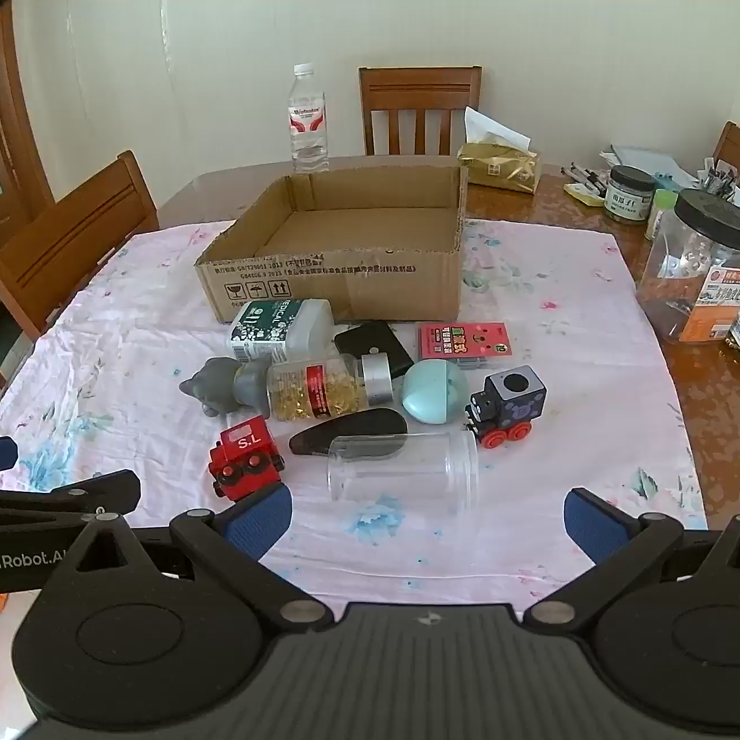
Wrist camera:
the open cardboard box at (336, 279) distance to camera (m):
0.35
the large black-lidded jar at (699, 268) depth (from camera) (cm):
32
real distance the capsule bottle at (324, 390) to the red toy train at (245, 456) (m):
0.07
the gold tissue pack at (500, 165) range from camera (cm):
59
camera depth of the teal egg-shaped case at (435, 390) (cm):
31
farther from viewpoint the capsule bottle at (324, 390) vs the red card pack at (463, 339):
red card pack
